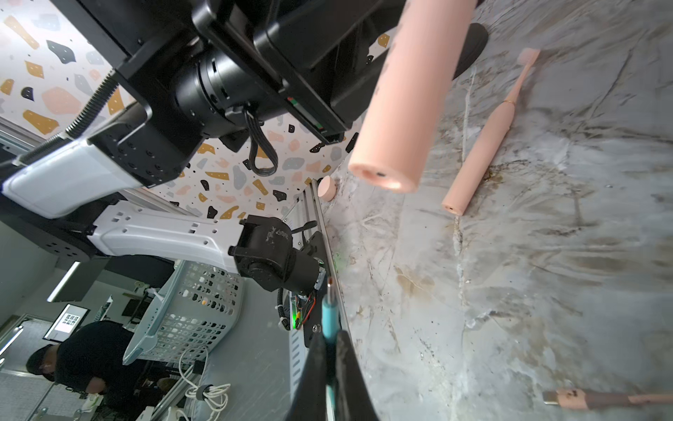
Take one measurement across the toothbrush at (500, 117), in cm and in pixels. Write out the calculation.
Real size ≈ 20.6 cm
Edges: (450, 212), (536, 49)
Apparent size = √((536 - 450)² + (212 - 49)²) = 184 px
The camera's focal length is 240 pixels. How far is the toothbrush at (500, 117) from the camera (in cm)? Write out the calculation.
Distance from the camera = focal length × real size / apparent size = 240 × 20.6 / 184 = 26.9 cm
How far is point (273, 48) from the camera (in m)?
0.102
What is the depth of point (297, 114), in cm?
14.0
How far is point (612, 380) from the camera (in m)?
0.141
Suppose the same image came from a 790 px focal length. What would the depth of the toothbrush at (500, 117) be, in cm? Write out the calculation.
Distance from the camera = focal length × real size / apparent size = 790 × 20.6 / 184 = 88.4 cm
